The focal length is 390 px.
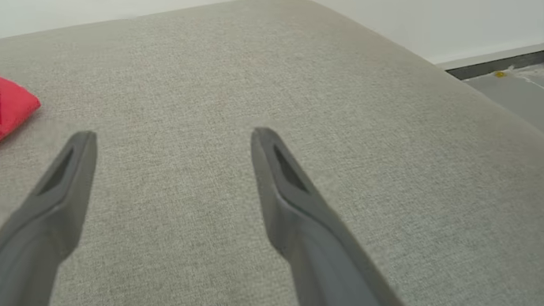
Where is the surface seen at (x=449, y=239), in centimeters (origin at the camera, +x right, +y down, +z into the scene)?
(9.7, 4.8, 24.0)

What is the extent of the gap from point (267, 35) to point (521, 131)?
0.241m

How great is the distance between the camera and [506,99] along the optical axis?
95.8 centimetres

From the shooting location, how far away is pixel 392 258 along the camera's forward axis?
0.226 meters

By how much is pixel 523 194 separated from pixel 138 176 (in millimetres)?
242

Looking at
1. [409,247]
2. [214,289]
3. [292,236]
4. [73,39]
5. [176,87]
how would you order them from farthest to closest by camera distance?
[73,39], [176,87], [409,247], [214,289], [292,236]

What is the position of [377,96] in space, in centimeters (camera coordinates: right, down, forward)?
(8.5, -4.7, 33.7)

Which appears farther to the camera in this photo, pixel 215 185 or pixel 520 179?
pixel 520 179

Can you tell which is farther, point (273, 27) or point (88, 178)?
point (273, 27)

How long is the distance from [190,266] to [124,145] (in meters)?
0.105

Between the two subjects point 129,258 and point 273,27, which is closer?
point 129,258

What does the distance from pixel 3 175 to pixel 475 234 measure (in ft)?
0.963

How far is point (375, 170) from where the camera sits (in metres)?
0.271

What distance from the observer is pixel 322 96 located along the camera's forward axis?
328 mm

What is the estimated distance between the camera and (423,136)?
30.1cm

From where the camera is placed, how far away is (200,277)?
0.204 meters

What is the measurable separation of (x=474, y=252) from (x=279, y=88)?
17.8 centimetres

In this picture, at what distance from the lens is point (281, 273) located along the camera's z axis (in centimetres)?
21.2

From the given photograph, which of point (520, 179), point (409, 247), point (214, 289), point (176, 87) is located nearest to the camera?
point (214, 289)

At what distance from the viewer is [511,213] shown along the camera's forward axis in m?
0.260

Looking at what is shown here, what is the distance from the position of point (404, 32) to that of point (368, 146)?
0.703 meters

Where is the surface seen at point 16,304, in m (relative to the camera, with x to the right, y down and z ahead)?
(-0.042, 0.026, 0.057)

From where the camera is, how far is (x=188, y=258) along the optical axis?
210 millimetres
